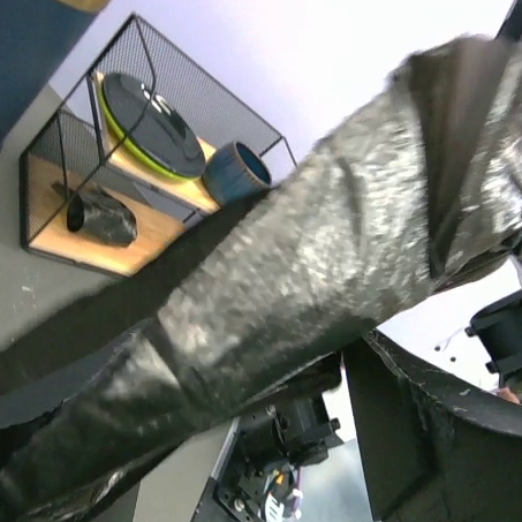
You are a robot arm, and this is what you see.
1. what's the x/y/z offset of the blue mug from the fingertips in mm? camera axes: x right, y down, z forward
(-16, -135, 411)
